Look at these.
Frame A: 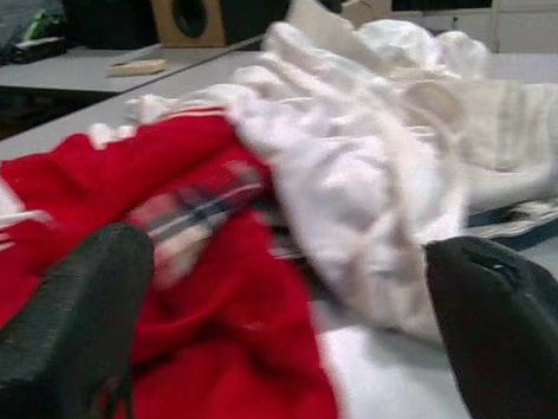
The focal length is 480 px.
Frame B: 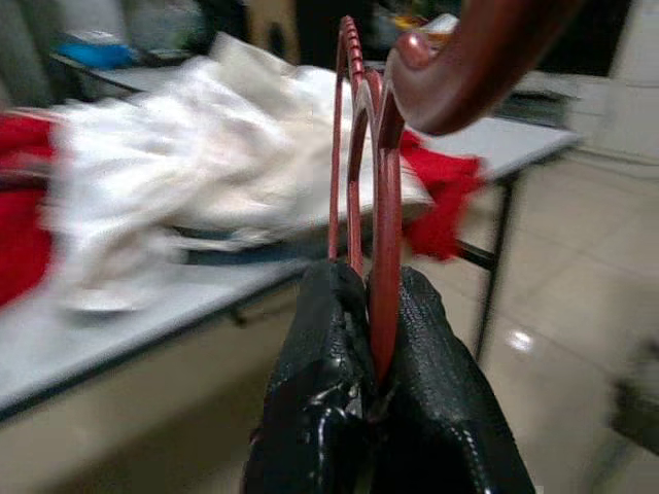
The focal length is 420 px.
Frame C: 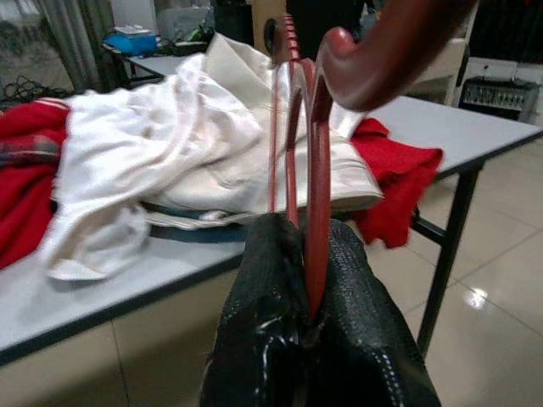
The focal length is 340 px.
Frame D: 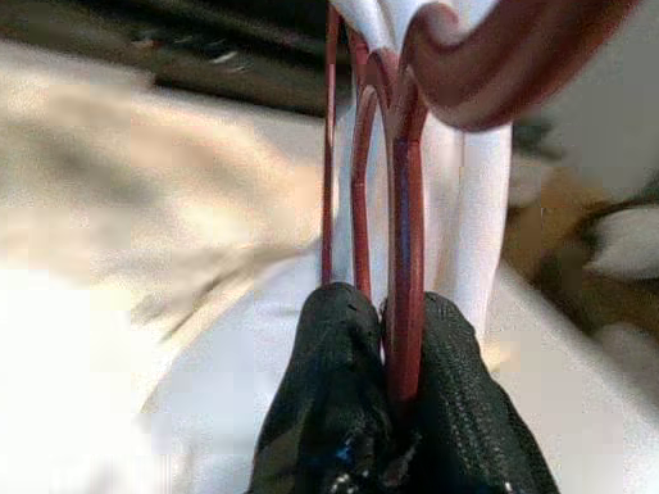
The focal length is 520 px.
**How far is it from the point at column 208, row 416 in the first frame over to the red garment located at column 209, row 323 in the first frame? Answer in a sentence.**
In the real scene, the point at column 208, row 416 in the first frame and the red garment located at column 209, row 323 in the first frame are separated by 4.5 cm, point to point.

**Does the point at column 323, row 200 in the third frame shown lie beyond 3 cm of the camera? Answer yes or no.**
yes

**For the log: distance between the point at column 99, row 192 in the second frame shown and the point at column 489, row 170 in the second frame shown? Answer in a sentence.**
The point at column 99, row 192 in the second frame shown and the point at column 489, row 170 in the second frame shown are 43.9 cm apart.

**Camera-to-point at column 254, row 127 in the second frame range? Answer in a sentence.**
The camera is separated from the point at column 254, row 127 in the second frame by 41.5 cm.

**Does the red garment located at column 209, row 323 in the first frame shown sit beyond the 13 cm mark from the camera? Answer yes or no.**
yes

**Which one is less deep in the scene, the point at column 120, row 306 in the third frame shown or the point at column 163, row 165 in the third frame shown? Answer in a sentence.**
For the point at column 120, row 306 in the third frame shown versus the point at column 163, row 165 in the third frame shown, closer to the camera is the point at column 120, row 306 in the third frame shown.

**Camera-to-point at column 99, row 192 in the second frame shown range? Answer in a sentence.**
The point at column 99, row 192 in the second frame shown lies at roughly 31.8 cm from the camera.

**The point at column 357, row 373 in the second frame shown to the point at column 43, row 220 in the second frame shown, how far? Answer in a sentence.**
Taking depth into account, the point at column 357, row 373 in the second frame shown and the point at column 43, row 220 in the second frame shown are 36.9 cm apart.

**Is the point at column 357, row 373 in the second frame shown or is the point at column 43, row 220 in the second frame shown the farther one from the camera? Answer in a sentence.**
From the camera's viewpoint, the farther of the point at column 357, row 373 in the second frame shown and the point at column 43, row 220 in the second frame shown is the point at column 43, row 220 in the second frame shown.

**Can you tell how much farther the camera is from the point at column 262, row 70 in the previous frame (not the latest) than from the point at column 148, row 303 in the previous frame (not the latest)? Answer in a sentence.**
With the point at column 148, row 303 in the previous frame (not the latest) set to zero depth, the point at column 262, row 70 in the previous frame (not the latest) sits at 22.5 cm.

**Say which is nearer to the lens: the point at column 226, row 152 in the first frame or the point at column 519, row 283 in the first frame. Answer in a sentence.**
Between the point at column 226, row 152 in the first frame and the point at column 519, row 283 in the first frame, the one closer to the camera is the point at column 519, row 283 in the first frame.

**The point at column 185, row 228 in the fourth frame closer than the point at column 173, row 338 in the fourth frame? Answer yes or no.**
no

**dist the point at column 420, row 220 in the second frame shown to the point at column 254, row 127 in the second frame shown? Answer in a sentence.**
The estimated distance from the point at column 254, row 127 in the second frame shown to the point at column 420, row 220 in the second frame shown is 19.3 cm.

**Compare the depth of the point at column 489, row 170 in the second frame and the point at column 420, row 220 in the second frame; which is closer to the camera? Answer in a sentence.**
Comparing the point at column 489, row 170 in the second frame with the point at column 420, row 220 in the second frame, the nearer to the camera is the point at column 420, row 220 in the second frame.

